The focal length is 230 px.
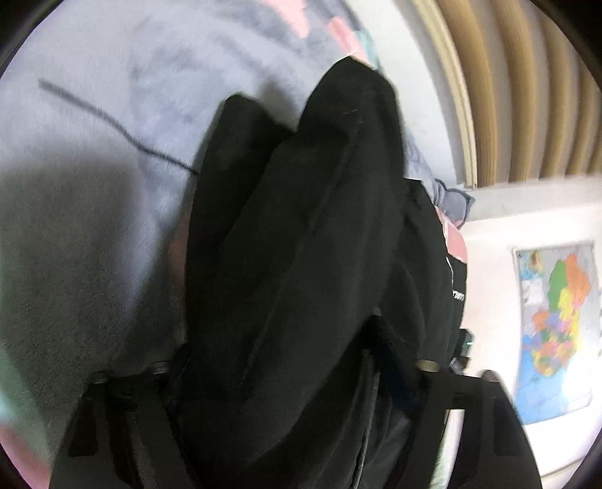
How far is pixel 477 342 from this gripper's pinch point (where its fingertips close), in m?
1.089

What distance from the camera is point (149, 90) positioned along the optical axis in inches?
2.71

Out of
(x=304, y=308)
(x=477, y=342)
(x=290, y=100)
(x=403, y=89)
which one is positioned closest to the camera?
(x=304, y=308)

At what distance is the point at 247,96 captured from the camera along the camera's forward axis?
4.60 inches

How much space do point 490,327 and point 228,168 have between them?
116.9cm

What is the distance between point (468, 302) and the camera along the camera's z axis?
2.799 ft

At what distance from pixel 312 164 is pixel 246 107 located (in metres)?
0.064

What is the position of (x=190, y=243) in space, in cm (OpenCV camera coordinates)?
(-4.5, -0.5, 9.3)

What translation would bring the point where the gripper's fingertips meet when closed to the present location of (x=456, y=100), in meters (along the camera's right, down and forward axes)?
(0.499, -0.522, 0.344)

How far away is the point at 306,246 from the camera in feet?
0.238

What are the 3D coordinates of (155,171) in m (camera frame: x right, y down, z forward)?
(-0.059, -0.035, 0.079)

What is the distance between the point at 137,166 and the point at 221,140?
4.5cm

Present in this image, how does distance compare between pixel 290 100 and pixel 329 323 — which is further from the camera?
pixel 290 100

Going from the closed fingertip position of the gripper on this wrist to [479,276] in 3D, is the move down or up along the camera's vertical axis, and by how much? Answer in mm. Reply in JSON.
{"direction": "down", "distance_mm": 61}

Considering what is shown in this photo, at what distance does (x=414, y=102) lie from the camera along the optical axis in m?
0.569

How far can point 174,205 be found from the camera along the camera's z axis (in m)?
0.088

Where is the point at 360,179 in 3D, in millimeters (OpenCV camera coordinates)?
(24, -29, 84)

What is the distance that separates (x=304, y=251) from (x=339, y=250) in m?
0.013

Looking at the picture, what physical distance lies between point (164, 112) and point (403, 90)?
76.4cm

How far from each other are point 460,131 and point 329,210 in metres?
0.865

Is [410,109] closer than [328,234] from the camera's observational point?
No

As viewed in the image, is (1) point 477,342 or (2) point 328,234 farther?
(1) point 477,342

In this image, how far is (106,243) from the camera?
62mm

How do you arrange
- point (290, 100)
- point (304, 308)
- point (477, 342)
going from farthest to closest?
point (477, 342)
point (290, 100)
point (304, 308)

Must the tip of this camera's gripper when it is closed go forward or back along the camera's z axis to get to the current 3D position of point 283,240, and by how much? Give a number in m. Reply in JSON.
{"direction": "back", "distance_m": 0.056}

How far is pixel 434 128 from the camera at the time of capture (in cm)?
63.8

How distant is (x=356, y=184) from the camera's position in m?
0.083
